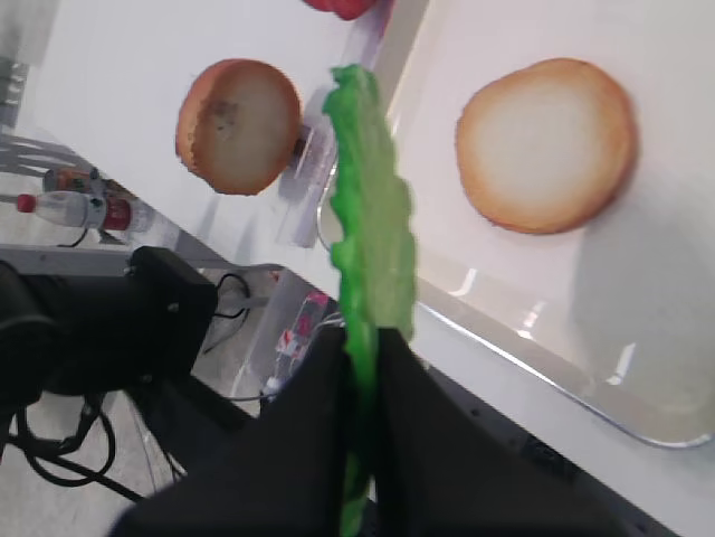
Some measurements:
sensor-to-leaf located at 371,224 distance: 0.118 m.
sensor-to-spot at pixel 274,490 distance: 0.061 m.
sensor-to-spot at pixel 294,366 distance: 1.191 m.
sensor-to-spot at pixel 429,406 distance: 0.084 m.
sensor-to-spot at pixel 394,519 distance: 0.070 m.
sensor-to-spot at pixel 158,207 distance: 0.507 m.
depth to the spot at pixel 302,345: 1.189 m.
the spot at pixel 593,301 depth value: 0.294 m.
